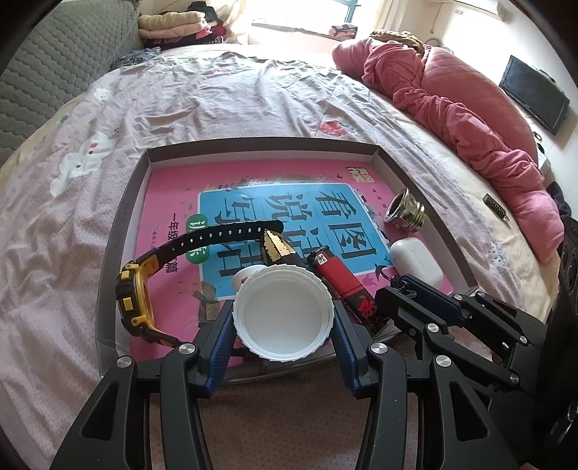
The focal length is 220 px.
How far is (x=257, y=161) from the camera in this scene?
0.807 feet

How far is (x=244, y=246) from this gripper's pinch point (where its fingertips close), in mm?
67

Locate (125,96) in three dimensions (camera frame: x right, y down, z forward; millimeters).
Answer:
(-371, -352, 327)

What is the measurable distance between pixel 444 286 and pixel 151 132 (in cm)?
44.4

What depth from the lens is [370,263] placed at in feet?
0.613

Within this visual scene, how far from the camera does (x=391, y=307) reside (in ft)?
0.423

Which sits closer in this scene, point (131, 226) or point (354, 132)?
point (131, 226)

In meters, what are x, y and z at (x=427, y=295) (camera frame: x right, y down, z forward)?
(0.098, 0.033, 0.129)

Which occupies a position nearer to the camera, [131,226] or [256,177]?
[131,226]

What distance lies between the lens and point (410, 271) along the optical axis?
168 mm

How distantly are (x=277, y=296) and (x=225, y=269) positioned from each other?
68 mm

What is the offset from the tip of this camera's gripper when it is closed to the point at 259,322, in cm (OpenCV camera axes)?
(-1.2, 0.1, -2.9)

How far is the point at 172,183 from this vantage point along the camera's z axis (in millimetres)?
206

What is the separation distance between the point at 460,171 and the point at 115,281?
0.683 meters

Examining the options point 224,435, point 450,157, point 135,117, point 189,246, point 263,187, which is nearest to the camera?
point 224,435

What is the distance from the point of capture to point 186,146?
0.211 metres

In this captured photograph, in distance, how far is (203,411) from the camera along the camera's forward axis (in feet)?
0.352

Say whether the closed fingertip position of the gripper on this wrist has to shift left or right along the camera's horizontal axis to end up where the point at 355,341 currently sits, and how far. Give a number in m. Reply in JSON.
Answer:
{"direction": "right", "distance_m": 0.029}

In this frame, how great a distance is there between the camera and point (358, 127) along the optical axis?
355 mm

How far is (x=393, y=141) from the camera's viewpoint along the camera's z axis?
1.228 feet

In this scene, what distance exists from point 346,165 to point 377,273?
16.0 cm

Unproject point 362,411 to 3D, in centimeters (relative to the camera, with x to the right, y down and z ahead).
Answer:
(5.6, 11.9, 12.3)

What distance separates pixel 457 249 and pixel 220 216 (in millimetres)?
238

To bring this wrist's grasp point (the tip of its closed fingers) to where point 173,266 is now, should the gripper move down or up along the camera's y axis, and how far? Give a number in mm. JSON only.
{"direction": "up", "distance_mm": 21}

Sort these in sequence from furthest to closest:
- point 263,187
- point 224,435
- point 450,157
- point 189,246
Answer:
1. point 450,157
2. point 263,187
3. point 189,246
4. point 224,435

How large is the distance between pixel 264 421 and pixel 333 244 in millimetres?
151

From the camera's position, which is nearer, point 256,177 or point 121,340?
point 121,340
